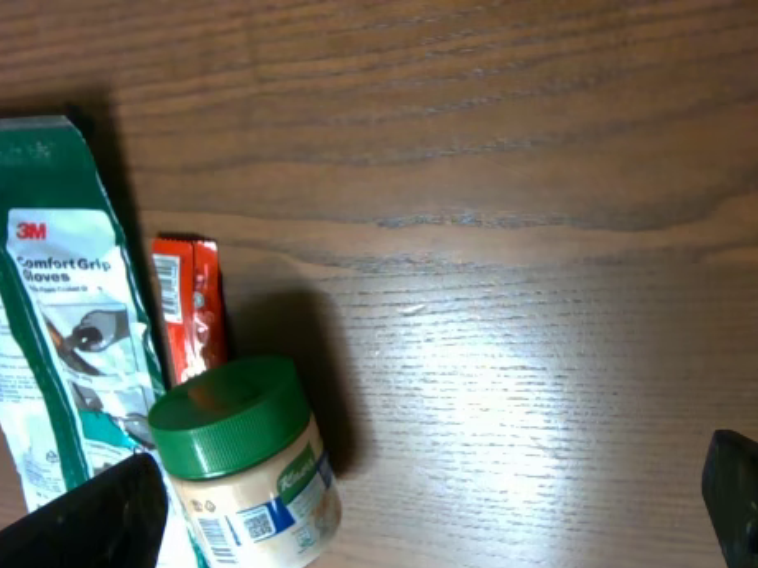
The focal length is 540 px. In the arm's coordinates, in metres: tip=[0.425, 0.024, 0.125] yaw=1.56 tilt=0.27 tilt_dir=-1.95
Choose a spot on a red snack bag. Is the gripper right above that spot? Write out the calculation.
Red snack bag: pixel (185, 256)
Going straight down, the gripper lands at: (504, 276)
Error right in the image ≈ -0.149 m
Error up in the image ≈ -0.003 m
Image right, in the arm's axes = (cos(yaw), sin(yaw)) = (cos(1.56), sin(1.56)) = (0.011, 1.000)
Image up, in the arm's axes = (-sin(yaw), cos(yaw)) = (-1.000, 0.011)
Move = error right × image right + error up × image up = -0.149 × (0.011, 1.000) + (-0.003) × (-1.000, 0.011) = (0.001, -0.149) m
Target = tip + move = (0.425, 0.024) + (0.001, -0.149) = (0.426, -0.125) m
Distance to move = √(0.001² + (-0.149)²) = 0.149 m
Lined up (within 0.02 m)? 0.149 ≥ 0.02, so no
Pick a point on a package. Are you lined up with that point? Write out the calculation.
Package: pixel (9, 196)
Going straight down, the gripper lands at: (504, 276)
Error right in the image ≈ -0.237 m
Error up in the image ≈ 0.023 m
Image right, in the arm's axes = (cos(yaw), sin(yaw)) = (cos(1.56), sin(1.56)) = (0.011, 1.000)
Image up, in the arm's axes = (-sin(yaw), cos(yaw)) = (-1.000, 0.011)
Move = error right × image right + error up × image up = -0.237 × (0.011, 1.000) + 0.023 × (-1.000, 0.011) = (-0.026, -0.237) m
Target = tip + move = (0.425, 0.024) + (-0.026, -0.237) = (0.399, -0.213) m
Distance to move = √((-0.026)² + (-0.237)²) = 0.238 m
Lined up (within 0.02 m)? 0.238 ≥ 0.02, so no
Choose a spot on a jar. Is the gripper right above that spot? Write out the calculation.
Jar: pixel (233, 422)
Going straight down, the gripper lands at: (504, 276)
Error right in the image ≈ -0.097 m
Error up in the image ≈ -0.054 m
Image right, in the arm's axes = (cos(yaw), sin(yaw)) = (cos(1.56), sin(1.56)) = (0.011, 1.000)
Image up, in the arm's axes = (-sin(yaw), cos(yaw)) = (-1.000, 0.011)
Move = error right × image right + error up × image up = -0.097 × (0.011, 1.000) + (-0.054) × (-1.000, 0.011) = (0.053, -0.098) m
Target = tip + move = (0.425, 0.024) + (0.053, -0.098) = (0.478, -0.074) m
Distance to move = √(0.053² + (-0.098)²) = 0.111 m
Lined up (within 0.02 m)? 0.111 ≥ 0.02, so no
